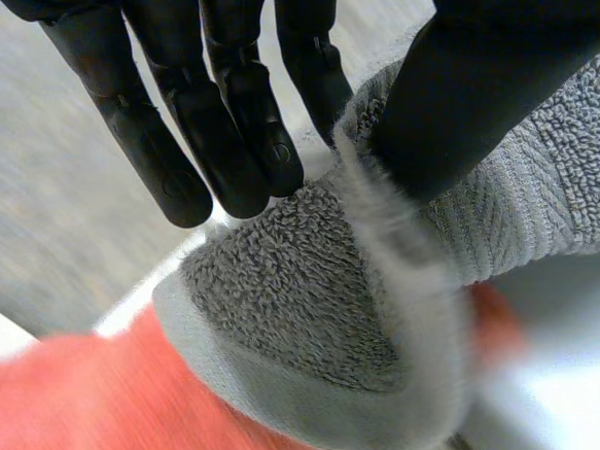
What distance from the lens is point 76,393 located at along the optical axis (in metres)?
0.188

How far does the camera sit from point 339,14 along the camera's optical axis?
0.567 metres

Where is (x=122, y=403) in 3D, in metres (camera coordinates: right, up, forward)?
(-0.075, -0.075, 0.168)

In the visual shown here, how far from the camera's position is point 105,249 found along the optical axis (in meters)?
0.523

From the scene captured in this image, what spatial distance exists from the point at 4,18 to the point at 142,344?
44.7 centimetres

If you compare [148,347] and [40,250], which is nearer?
[148,347]

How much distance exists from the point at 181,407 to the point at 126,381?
0.029 m

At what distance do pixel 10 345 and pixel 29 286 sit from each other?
73 mm

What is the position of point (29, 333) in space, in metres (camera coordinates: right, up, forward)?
(-0.350, -0.140, 0.510)

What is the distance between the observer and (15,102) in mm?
447

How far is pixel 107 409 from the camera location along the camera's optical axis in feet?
0.553

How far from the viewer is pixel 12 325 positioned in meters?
0.496

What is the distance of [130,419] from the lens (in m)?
0.164

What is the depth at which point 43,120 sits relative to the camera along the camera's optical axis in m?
0.461

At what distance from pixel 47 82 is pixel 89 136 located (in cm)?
7.2

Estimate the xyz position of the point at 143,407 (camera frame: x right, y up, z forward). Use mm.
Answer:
(-65, -76, 166)

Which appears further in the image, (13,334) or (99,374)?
(13,334)

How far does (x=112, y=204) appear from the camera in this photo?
1.682 ft

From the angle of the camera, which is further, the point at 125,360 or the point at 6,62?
the point at 6,62

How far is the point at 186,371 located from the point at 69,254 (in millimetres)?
416

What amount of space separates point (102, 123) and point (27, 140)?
8.5cm
